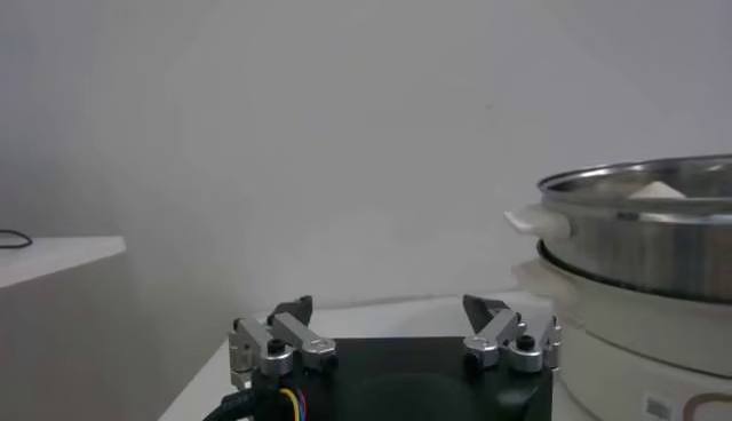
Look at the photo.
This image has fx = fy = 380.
- Could you work out the distance between pixel (293, 155) and pixel (620, 214)?
(A) 43.9 inches (B) 29.4 inches (C) 19.7 inches (D) 13.2 inches
- (C)
- i need the depth for pixel (610, 246)
(A) 17.9 inches (B) 11.5 inches
- (B)
- dist pixel (705, 108) to pixel (271, 244)?
(A) 29.9 inches (B) 17.0 inches (C) 5.5 inches (D) 9.7 inches
- (A)
- From the viewpoint of this shot, is pixel (293, 155) under 54 inches away?
(A) No (B) Yes
- (B)
- Can you tell how far pixel (271, 244) is from the camera?
(A) 15.2 inches (B) 27.0 inches
- (B)
